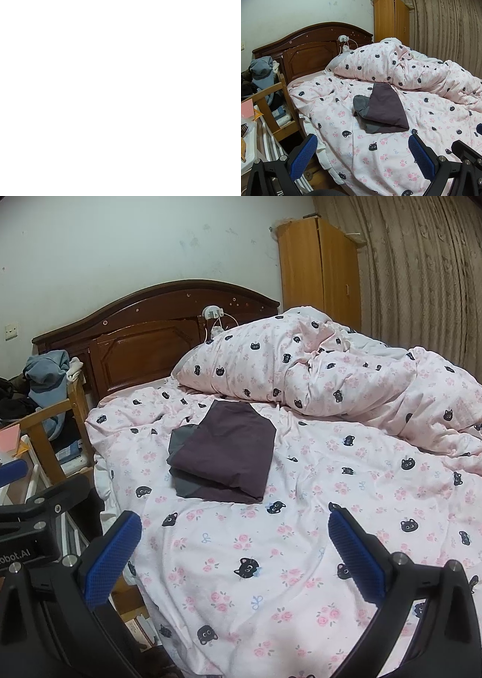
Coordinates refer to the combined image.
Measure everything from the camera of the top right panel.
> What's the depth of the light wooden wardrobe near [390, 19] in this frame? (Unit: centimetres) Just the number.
137.1
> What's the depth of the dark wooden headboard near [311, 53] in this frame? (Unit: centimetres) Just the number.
104.1
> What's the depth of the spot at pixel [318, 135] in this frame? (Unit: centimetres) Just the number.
38.1
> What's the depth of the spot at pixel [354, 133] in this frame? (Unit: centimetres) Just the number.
33.4
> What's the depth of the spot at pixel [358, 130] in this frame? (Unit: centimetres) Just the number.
35.5
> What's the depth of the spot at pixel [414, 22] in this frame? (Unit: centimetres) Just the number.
162.5
